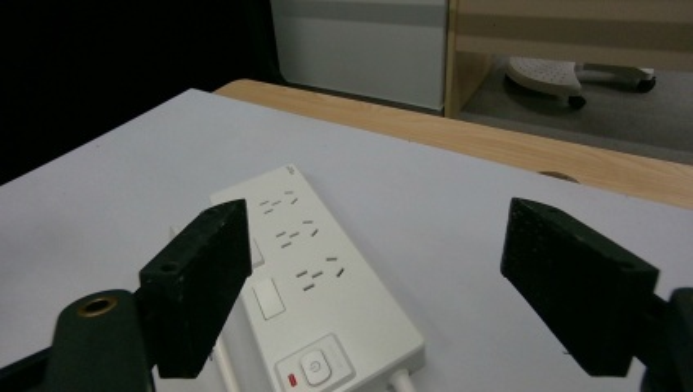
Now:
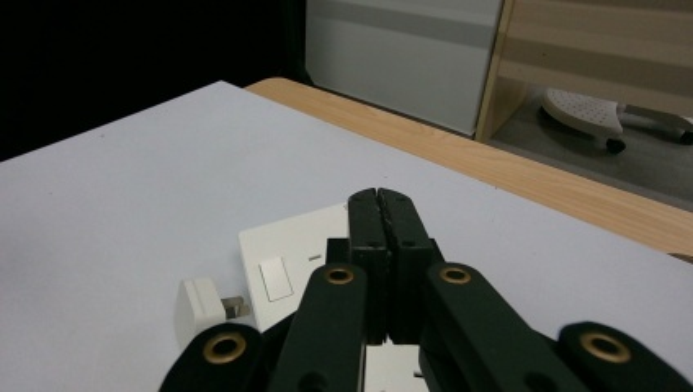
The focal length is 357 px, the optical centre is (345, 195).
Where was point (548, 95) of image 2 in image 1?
[511, 63]
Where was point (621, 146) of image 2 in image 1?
[582, 101]
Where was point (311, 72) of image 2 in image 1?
[284, 71]
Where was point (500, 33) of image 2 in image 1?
[452, 11]
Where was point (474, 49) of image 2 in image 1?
[430, 29]
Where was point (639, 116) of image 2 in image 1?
[599, 72]
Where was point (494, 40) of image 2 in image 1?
[447, 18]
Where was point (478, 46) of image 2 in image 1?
[433, 26]
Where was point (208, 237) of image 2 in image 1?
[190, 206]
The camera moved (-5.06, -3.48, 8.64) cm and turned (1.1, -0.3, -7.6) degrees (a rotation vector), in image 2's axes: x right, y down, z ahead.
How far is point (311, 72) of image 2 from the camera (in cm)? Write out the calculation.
Match in image 1: (284, 71)
Lens distortion: small
Corrected for the turn = (284, 71) rotated by (-1.1, 0.3, 7.6) degrees = (303, 72)
Shift in x = 303 − 311 = -8 px, too small to triangulate
Estimated depth ≈ 168.4 cm
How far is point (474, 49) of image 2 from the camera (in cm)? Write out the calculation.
Match in image 1: (430, 29)
Lens distortion: small
Corrected for the turn = (430, 29) rotated by (-1.1, 0.3, 7.6) degrees = (452, 50)
Shift in x = 452 − 474 = -22 px
Pixels from centre = 452 − 345 = 107 px
Depth = (focal length × move right − pixels from centre × move ahead) ÷ shift = (357 × (-5.06) − 107 × 8.64) ÷ (-22) = (-1806.42 − 924.48) ÷ (-22) = -2730.9 ÷ (-22) = 124.1 cm
